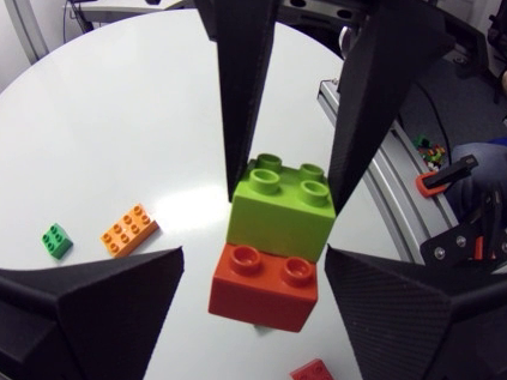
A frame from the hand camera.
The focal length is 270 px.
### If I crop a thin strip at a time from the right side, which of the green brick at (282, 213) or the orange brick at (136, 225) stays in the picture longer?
The orange brick.

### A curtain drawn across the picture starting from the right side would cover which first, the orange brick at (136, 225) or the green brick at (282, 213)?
The green brick.

